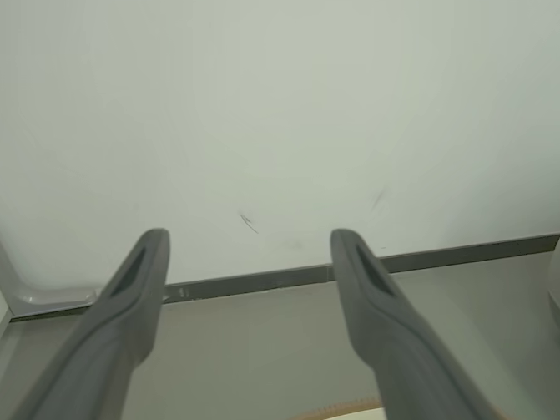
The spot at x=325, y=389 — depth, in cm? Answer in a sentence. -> The estimated depth of the spot at x=325, y=389 from the camera is 70.5 centimeters.
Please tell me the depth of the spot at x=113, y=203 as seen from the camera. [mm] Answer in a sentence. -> The distance from the camera to the spot at x=113, y=203 is 786 millimeters.
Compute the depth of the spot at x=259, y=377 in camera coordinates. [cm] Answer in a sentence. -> The spot at x=259, y=377 lies at roughly 73.0 centimeters from the camera.
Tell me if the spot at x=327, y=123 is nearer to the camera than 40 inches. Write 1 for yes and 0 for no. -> 1
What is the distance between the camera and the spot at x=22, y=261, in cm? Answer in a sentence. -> Seen from the camera, the spot at x=22, y=261 lies at a depth of 81.8 centimeters.
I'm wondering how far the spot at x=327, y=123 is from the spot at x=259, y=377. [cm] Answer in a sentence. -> Measured in 3D, the distance from the spot at x=259, y=377 to the spot at x=327, y=123 is 48.6 centimeters.
